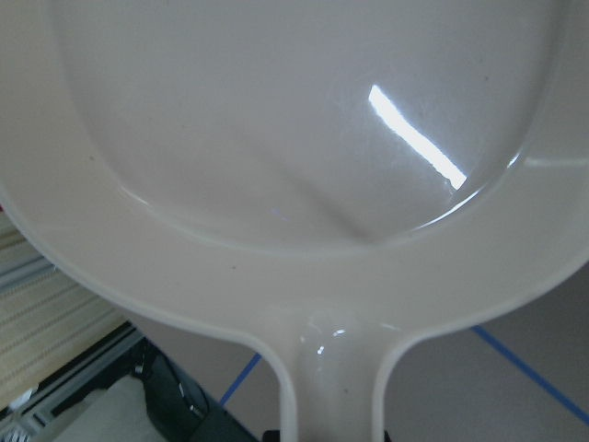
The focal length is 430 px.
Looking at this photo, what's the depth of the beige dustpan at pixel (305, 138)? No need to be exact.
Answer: 18 centimeters
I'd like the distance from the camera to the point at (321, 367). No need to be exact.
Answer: 14 centimeters
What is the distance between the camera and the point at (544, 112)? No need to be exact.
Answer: 17 centimeters
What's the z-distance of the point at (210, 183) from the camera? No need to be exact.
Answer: 18 centimeters
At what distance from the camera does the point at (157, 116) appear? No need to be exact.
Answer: 18 centimeters
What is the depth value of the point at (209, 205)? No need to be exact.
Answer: 18 centimeters
